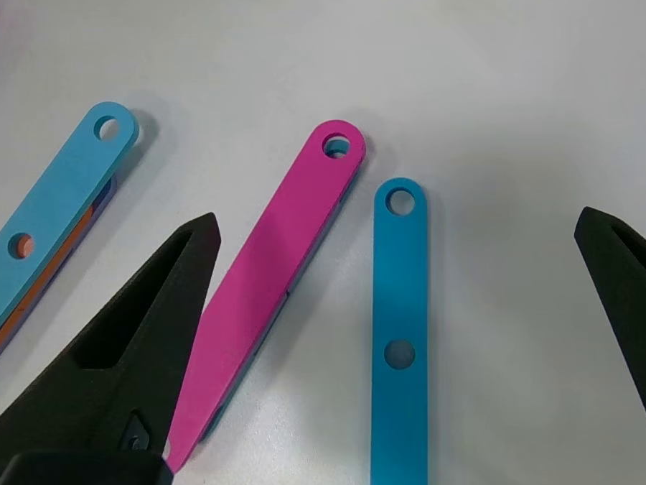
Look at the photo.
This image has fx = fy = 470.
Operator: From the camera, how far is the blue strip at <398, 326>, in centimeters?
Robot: 15.1 cm
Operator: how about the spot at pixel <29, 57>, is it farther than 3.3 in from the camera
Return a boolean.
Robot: True
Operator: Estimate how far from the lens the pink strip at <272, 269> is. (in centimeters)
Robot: 15.6 cm
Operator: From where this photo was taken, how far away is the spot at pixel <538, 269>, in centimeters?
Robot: 15.5 cm
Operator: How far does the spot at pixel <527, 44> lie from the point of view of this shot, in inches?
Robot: 6.7 in
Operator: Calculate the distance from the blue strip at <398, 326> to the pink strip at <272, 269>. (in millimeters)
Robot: 46 mm
